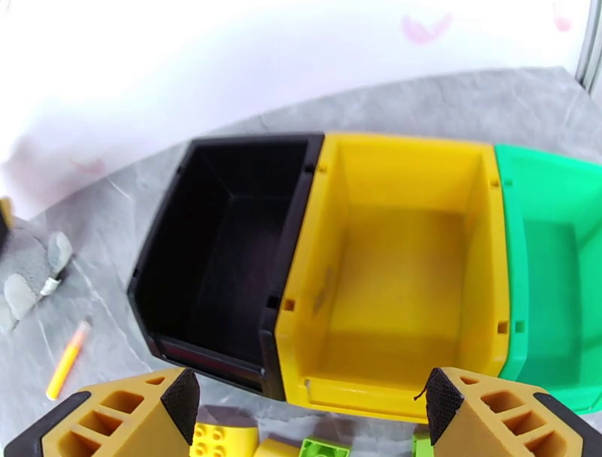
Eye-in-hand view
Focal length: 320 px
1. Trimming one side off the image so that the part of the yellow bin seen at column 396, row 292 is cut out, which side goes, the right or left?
right
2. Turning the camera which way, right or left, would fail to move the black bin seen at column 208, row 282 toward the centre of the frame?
right
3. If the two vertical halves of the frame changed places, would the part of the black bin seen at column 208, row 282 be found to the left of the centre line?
no
